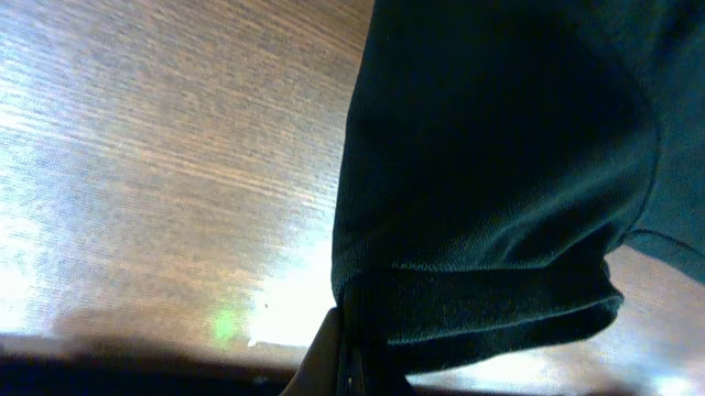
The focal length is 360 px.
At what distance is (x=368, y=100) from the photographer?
143mm

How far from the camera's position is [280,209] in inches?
6.72

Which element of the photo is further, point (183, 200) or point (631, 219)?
point (631, 219)

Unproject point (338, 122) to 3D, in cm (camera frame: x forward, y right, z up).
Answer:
(15.2, -0.7, 3.2)

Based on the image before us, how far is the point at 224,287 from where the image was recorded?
19.1 cm

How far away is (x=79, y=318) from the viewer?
0.18 m

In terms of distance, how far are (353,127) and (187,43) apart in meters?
0.07

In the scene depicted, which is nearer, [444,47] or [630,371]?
[444,47]

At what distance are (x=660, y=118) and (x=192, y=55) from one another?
0.23 meters

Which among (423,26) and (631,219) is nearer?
(423,26)

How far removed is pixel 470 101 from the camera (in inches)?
6.01

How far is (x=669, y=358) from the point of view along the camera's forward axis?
365mm

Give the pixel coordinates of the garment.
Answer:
(484, 297)

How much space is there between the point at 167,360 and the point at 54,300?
0.07m

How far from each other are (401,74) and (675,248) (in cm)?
25.2

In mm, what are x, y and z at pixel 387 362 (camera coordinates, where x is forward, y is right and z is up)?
(65, 6, -30)

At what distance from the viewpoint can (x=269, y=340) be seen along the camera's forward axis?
22.3 centimetres

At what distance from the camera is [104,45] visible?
12.1cm
